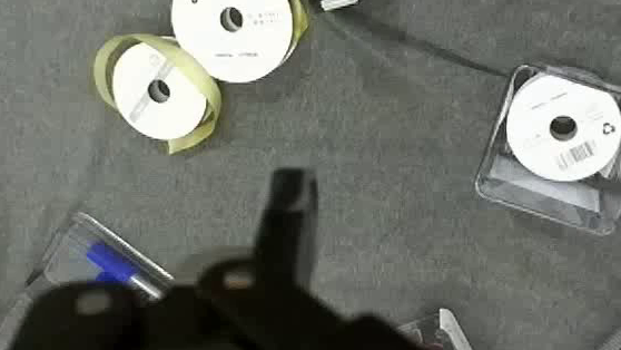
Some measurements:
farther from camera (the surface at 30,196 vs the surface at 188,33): The surface at 30,196
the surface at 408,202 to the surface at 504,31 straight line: 6.6 inches
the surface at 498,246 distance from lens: 26.4 inches
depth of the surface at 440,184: 26.2 inches
